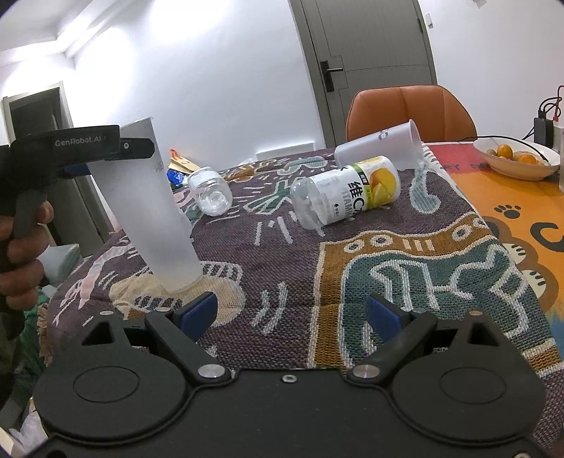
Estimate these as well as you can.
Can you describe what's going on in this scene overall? A table covered with dark, patterned cloth holds a bottle lying on its side and some pale cup-like containers, with a bowl of small orange fruit on the right. A hand at the left edge grips a black device, and black gripper parts fill the bottom of the view. Behind the table are a leather-look chair, a grey door and white walls.
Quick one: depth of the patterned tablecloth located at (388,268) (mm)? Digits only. 216
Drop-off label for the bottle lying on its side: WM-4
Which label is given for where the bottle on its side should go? The bottle on its side should go to WM-4.
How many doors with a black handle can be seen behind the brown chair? There is one door with a black handle behind the chair.
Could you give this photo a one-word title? Tabletop
